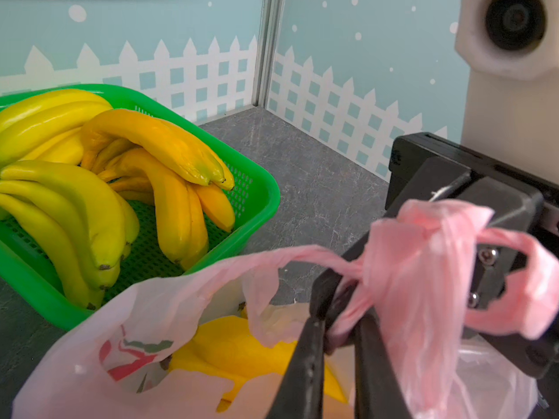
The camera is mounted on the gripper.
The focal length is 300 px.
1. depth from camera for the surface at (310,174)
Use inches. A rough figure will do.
~25in.
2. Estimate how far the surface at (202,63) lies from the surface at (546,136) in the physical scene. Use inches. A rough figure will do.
~27in.
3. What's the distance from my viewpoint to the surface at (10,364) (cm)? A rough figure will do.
~34cm.
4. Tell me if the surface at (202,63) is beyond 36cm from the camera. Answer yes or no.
Yes.
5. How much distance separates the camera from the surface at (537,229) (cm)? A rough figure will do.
~10cm.
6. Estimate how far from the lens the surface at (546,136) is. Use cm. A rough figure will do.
~9cm.
